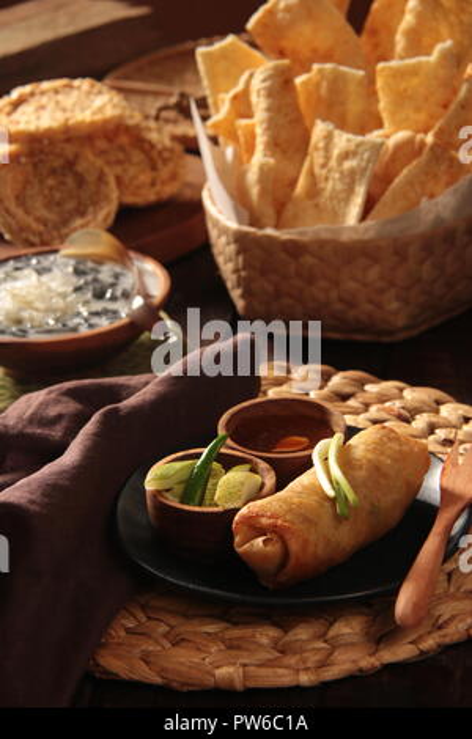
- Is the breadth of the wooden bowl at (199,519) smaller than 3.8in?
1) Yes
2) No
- 1) Yes
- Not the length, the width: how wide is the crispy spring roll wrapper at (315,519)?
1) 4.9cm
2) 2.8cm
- 1) 4.9cm
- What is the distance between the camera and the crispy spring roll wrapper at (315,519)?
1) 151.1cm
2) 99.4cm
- 2) 99.4cm
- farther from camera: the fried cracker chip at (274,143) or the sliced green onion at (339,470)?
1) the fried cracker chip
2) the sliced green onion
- 1) the fried cracker chip
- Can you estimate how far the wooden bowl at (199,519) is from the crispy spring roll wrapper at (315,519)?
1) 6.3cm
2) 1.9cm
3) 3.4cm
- 1) 6.3cm
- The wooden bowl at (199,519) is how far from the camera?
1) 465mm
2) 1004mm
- 2) 1004mm
